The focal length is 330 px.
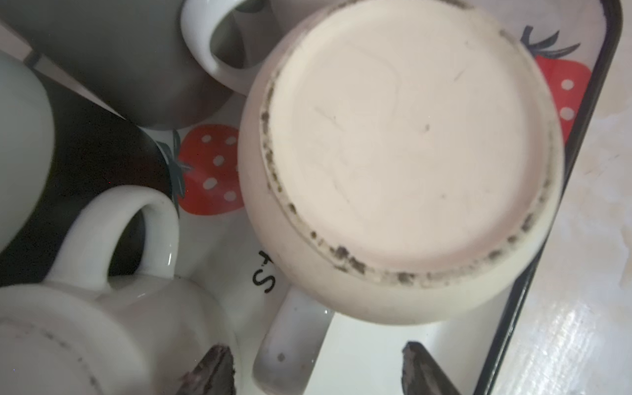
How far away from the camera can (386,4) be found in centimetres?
8.2

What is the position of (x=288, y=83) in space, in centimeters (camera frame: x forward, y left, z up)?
(7.9, 0.7, 2.6)

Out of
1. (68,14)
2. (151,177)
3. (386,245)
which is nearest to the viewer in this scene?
(386,245)

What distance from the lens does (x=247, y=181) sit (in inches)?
3.15

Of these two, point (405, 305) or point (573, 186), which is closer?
point (405, 305)

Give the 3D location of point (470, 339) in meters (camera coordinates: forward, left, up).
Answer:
(0.157, -0.071, -0.060)

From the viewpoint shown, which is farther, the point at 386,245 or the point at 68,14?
the point at 68,14

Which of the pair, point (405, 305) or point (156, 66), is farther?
point (156, 66)

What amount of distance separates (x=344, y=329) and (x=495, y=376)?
64 millimetres

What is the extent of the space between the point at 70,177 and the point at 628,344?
0.241 m

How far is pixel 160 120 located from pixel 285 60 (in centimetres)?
11.0

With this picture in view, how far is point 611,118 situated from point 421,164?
0.569ft

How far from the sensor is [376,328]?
158 mm

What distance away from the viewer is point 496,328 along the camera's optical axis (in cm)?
14.7

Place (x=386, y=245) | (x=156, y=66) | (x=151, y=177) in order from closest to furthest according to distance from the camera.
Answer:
(x=386, y=245)
(x=156, y=66)
(x=151, y=177)

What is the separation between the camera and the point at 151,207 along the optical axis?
0.444 ft

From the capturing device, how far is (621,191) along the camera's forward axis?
0.562ft

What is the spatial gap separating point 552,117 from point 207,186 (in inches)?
5.73

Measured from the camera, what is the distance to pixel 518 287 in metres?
0.149

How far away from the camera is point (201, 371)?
87 millimetres

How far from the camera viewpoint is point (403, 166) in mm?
75

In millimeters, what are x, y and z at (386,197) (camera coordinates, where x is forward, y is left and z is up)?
(74, -16, 0)

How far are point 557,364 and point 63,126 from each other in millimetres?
219
